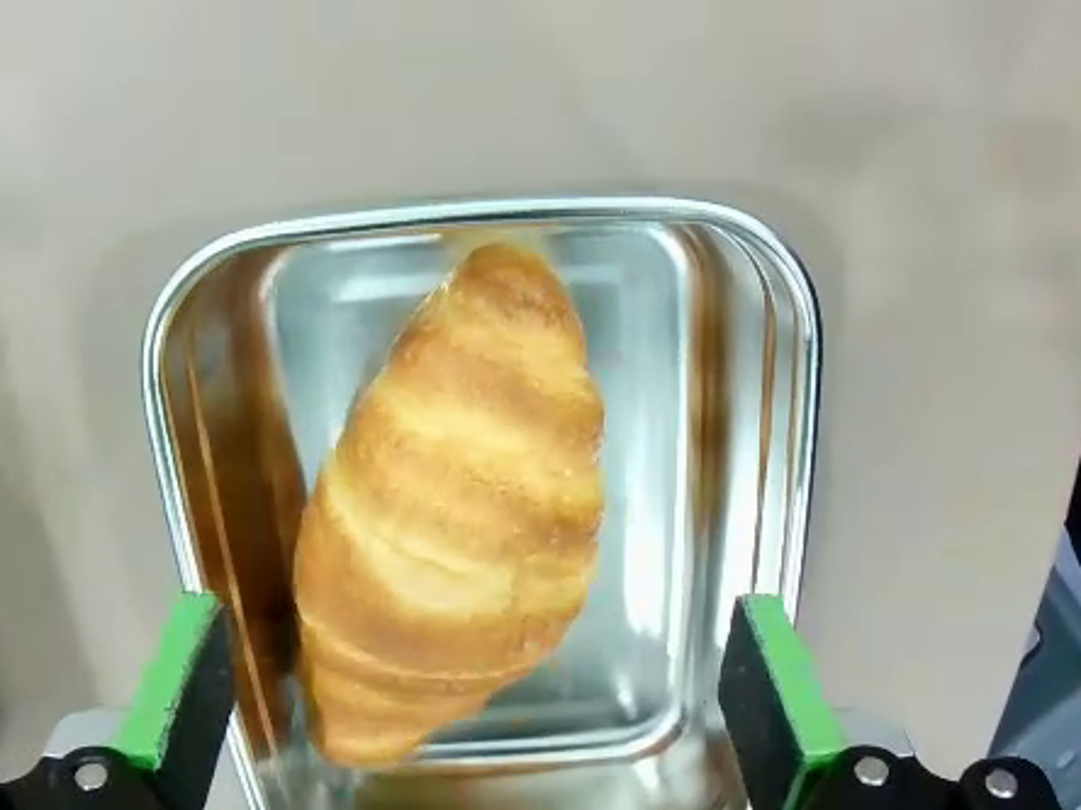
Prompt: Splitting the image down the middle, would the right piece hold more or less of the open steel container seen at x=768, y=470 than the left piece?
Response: more

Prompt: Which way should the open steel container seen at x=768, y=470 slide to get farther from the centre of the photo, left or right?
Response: right

